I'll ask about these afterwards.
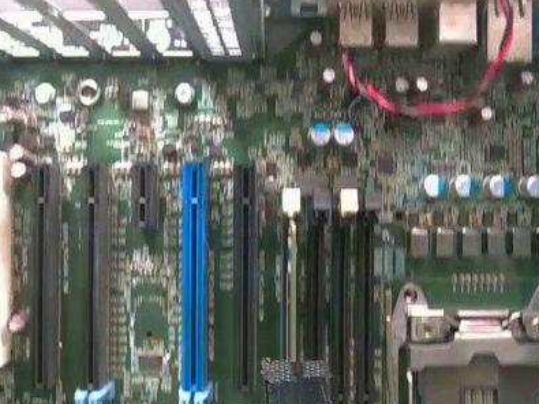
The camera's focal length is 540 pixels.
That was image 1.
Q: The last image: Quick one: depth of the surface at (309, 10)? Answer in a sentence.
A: From the lens, the surface at (309, 10) is about 7.8 in away.
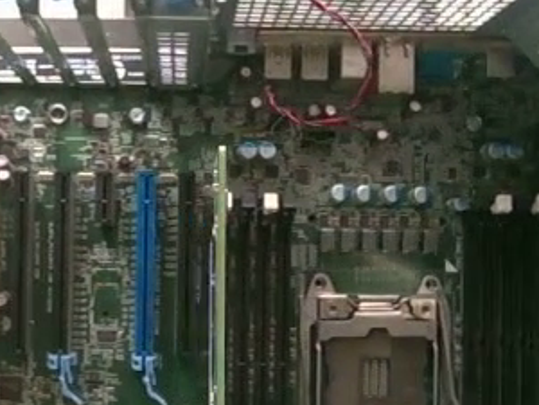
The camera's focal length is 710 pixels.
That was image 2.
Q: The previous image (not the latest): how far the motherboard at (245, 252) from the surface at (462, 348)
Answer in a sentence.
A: Between the motherboard at (245, 252) and the surface at (462, 348), the distance is 3.7 in.
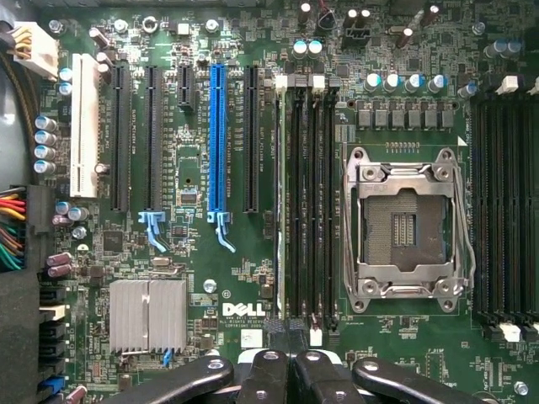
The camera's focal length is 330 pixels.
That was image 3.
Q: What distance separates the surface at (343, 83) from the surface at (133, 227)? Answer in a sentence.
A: The distance of the surface at (343, 83) from the surface at (133, 227) is about 6.4 in.
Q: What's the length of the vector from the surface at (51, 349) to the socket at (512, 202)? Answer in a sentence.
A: Taking depth into account, the surface at (51, 349) and the socket at (512, 202) are 11.8 in apart.
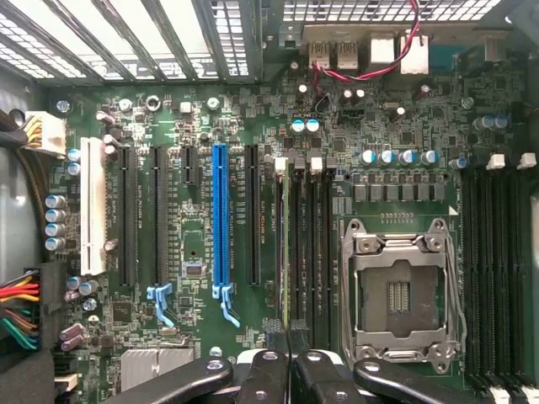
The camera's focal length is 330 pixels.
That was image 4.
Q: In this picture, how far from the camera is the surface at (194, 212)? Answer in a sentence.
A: The surface at (194, 212) lies at roughly 8.7 in from the camera.
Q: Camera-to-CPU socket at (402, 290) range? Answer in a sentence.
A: Along the camera's viewing axis, the CPU socket at (402, 290) is 8.6 in out.
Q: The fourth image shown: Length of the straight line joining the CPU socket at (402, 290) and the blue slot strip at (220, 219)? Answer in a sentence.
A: The straight-line distance between the CPU socket at (402, 290) and the blue slot strip at (220, 219) is 5.1 in.
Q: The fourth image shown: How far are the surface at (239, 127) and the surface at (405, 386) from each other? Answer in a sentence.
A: The 3D distance between the surface at (239, 127) and the surface at (405, 386) comes to 7.1 in.
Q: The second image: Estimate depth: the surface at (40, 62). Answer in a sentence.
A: The surface at (40, 62) has a depth from the camera of 12.1 in.
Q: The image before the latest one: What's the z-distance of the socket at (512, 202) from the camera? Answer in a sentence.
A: Looking through the camera, the socket at (512, 202) is about 8.2 in away.
